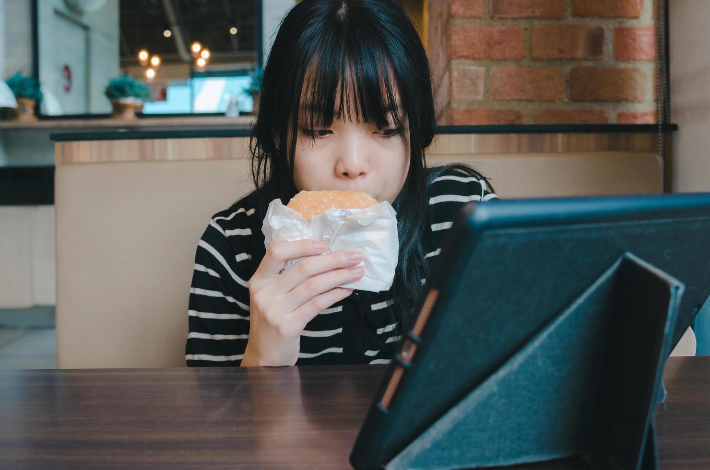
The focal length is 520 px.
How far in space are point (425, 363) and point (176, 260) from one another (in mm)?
1142

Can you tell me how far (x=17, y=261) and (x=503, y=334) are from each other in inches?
181

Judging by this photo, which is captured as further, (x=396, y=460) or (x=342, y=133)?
(x=342, y=133)

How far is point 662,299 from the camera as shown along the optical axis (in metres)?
0.31

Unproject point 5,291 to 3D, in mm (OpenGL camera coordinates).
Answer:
(-2710, -438, -4070)

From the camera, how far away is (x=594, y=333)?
0.35 m

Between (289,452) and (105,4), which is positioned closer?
(289,452)

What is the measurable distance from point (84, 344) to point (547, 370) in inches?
50.4

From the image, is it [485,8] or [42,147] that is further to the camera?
[42,147]

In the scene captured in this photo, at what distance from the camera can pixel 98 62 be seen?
5094 mm

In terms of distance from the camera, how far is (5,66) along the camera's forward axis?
461 cm

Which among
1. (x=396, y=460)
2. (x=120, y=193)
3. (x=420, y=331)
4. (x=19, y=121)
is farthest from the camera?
(x=19, y=121)

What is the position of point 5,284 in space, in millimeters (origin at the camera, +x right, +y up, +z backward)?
(-2696, -383, -4043)

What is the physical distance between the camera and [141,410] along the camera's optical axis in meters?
0.49

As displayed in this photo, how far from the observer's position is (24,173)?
13.7ft

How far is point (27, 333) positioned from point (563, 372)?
4413 mm

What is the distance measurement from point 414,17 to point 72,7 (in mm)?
4995

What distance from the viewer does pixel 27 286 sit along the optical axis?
159 inches

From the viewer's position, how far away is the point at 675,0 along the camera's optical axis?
1459mm

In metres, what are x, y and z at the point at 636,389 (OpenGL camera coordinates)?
(0.18, -0.10, -0.33)

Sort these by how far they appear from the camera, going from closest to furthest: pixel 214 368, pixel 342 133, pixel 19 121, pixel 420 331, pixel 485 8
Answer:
pixel 420 331
pixel 214 368
pixel 342 133
pixel 485 8
pixel 19 121

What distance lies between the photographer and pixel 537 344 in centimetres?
33

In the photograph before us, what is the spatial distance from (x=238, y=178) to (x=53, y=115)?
3.91 metres
